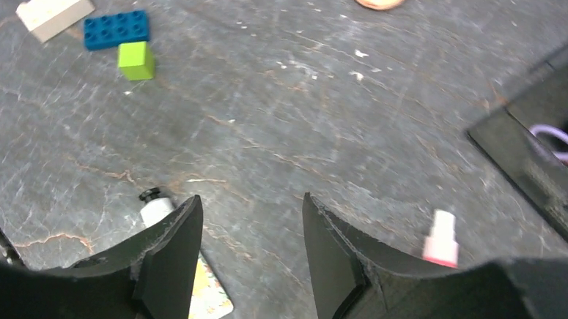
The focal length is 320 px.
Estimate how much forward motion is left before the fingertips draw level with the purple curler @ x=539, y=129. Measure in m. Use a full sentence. The approach-axis offset between the TCP and the purple curler @ x=539, y=129 is 0.116 m.
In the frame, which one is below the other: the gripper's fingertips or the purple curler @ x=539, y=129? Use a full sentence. In the frame, the gripper's fingertips are below the purple curler @ x=539, y=129.
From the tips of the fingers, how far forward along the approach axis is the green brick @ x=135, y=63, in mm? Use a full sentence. For the fingertips to be even with the green brick @ x=135, y=63, the arm must advance 170 mm.
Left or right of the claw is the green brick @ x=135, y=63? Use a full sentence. In this image, the green brick @ x=135, y=63 sits on the gripper's left.
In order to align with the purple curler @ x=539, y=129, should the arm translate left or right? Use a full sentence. For alignment with the purple curler @ x=539, y=129, the direction of travel is right.
